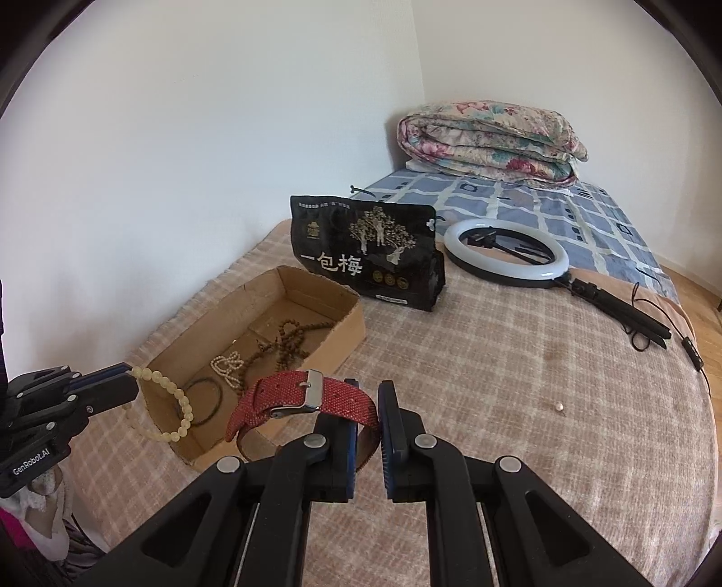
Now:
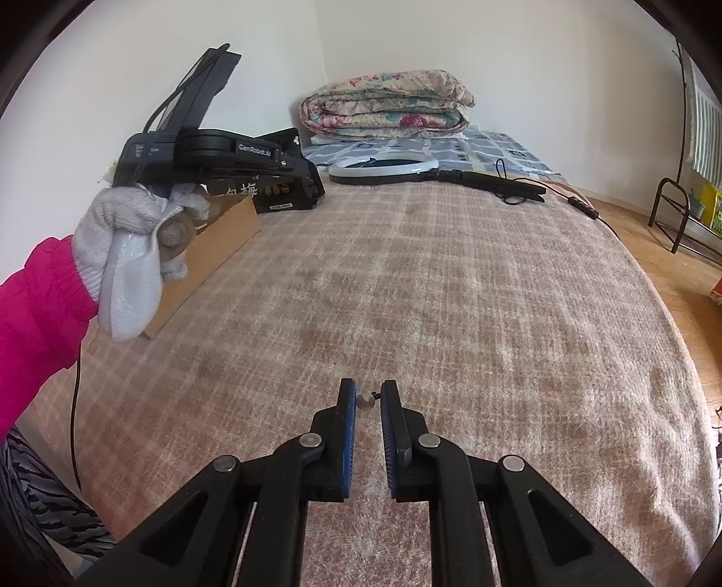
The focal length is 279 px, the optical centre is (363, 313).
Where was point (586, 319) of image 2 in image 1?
[656, 534]
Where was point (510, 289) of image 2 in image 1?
[618, 507]
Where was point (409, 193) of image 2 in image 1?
[544, 314]
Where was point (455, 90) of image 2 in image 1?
[570, 140]
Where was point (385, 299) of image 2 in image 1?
hidden
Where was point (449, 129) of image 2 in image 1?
[557, 182]
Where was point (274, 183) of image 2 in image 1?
[387, 268]
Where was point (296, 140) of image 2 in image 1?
[430, 225]
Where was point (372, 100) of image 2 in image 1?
[480, 133]
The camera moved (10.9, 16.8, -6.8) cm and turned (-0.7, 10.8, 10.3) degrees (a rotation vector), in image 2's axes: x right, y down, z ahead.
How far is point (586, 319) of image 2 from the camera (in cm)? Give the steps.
Same point in image 1: (656, 534)
Lens distortion: too large to triangulate
Estimated depth ≈ 20.4 cm
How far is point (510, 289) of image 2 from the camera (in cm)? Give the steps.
Same point in image 1: (618, 507)
Lens distortion: too large to triangulate
Estimated depth ≈ 24.7 cm
